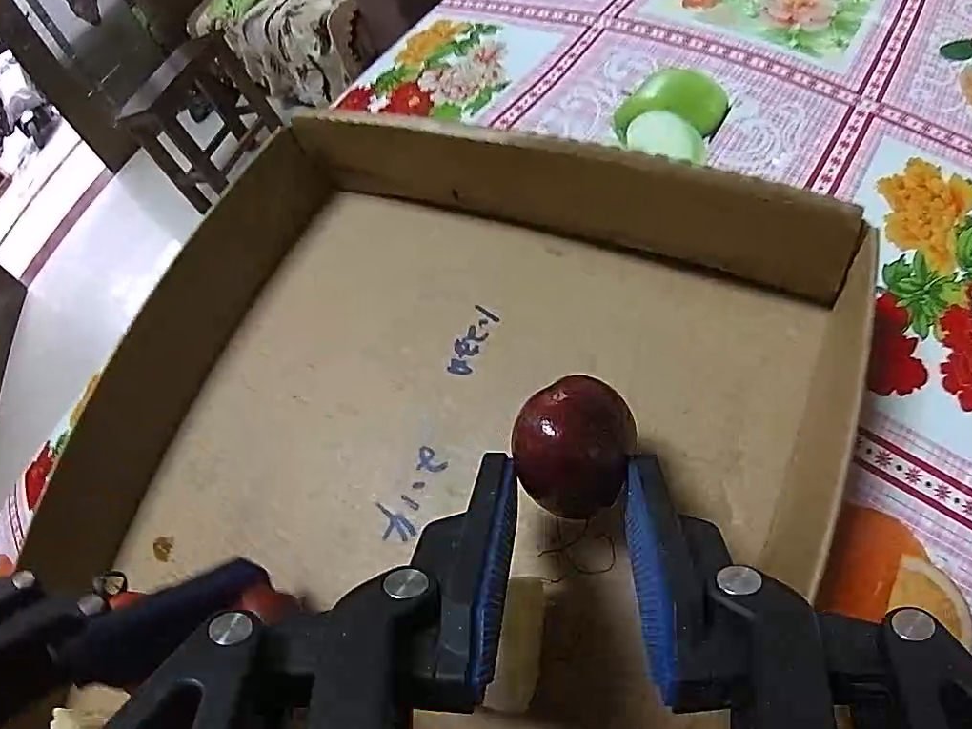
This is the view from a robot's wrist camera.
The small brown round fruit seen at (574, 432) is approximately 0.024 meters in width.
The camera depth at the small brown round fruit seen at (574, 432) is 0.113 meters.
